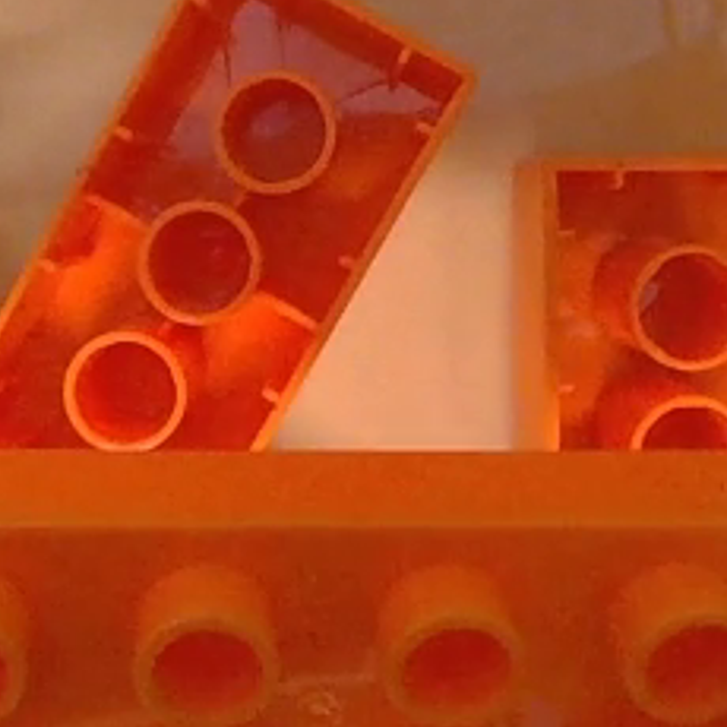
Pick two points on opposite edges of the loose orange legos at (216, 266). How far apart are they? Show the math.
Real size ≈ 3.1 cm
Edges: (77, 186), (330, 331)
Apparent size = √((330 − 77)² + (331 − 186)²) = 292 px
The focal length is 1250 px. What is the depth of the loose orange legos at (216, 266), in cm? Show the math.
Depth = focal length × real size ÷ apparent size = 1250 × 3.1 ÷ 292 = 13.3 cm
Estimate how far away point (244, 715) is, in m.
0.080
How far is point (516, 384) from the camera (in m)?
0.148
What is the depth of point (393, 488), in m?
0.084
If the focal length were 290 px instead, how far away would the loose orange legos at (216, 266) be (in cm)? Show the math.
Depth = focal length × real size ÷ apparent size = 290 × 3.1 ÷ 292 = 3.1 cm
